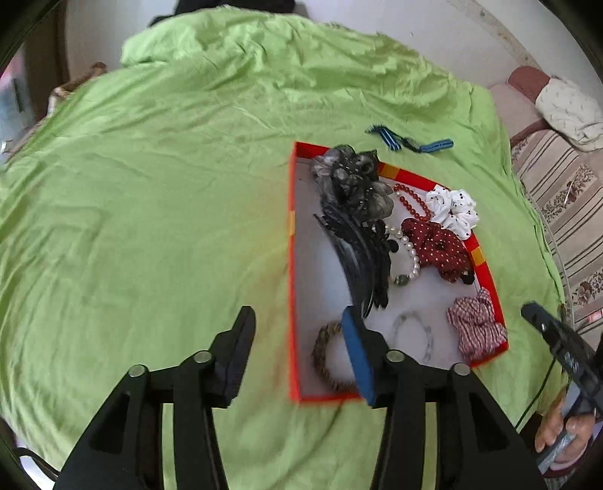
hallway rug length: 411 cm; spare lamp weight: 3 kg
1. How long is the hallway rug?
It's 411 cm long
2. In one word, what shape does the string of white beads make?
Curved
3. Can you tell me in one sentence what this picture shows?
Black robot grippers reach over a bed with a green sheet, where a red-edged tray holds scrunchies, beads and other hair accessories.
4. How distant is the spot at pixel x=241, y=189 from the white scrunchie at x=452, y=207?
11 in
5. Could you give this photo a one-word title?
Accessories
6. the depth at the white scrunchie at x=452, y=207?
11 in
